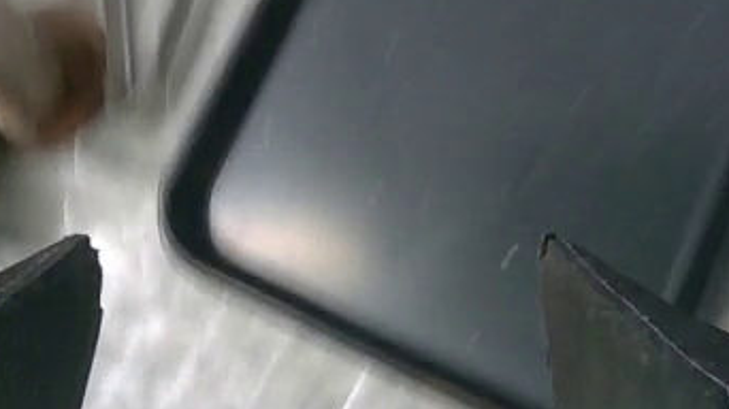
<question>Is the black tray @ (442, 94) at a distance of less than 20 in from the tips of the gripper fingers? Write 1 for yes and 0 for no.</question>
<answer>1</answer>
